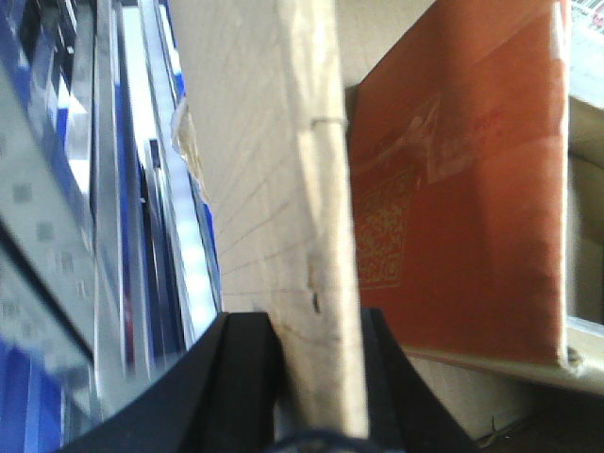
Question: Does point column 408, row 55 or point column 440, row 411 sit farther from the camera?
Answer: point column 408, row 55

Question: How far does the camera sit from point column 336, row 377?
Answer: 7.0 centimeters

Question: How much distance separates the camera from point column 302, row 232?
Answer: 7.8 centimeters

